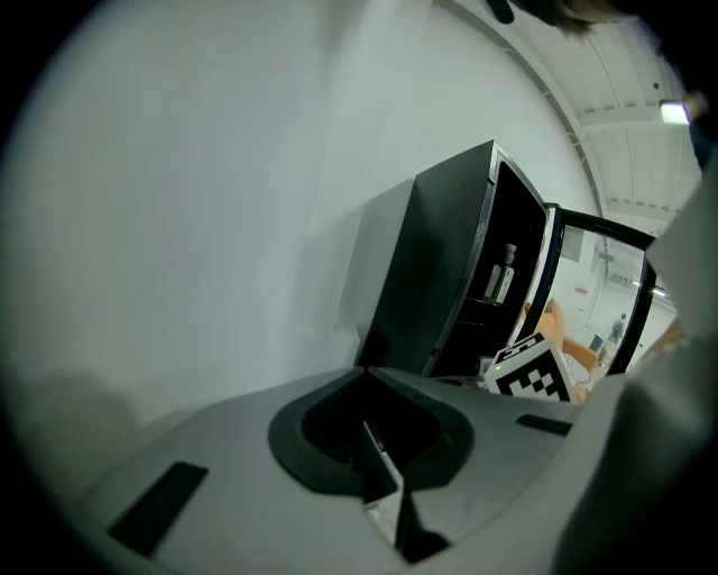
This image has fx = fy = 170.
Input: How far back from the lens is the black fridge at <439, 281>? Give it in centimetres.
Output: 39.2 centimetres
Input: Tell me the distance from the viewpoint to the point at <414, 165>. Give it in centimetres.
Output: 56.8 centimetres
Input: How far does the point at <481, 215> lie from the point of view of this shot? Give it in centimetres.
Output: 29.7 centimetres
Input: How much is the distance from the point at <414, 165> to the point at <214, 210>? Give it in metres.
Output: 0.704 metres
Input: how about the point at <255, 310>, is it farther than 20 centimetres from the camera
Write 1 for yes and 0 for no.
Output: 1
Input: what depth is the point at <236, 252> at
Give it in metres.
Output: 0.427 metres
